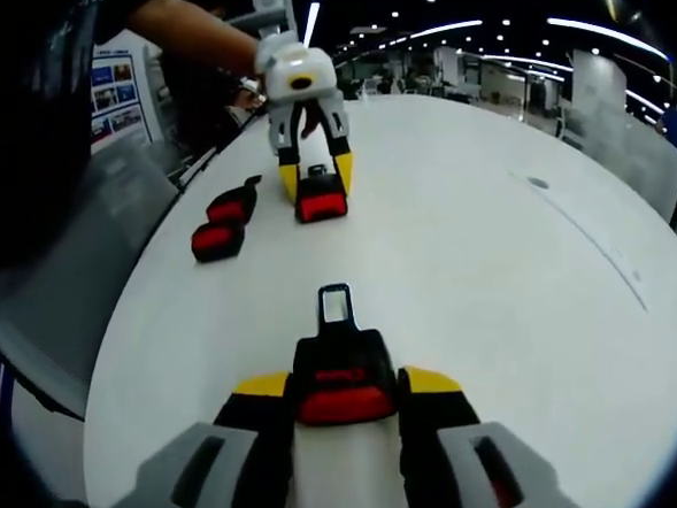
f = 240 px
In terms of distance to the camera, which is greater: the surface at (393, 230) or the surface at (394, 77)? The surface at (394, 77).
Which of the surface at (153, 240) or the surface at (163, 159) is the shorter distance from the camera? The surface at (153, 240).
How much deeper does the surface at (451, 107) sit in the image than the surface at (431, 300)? ~73.0 centimetres.
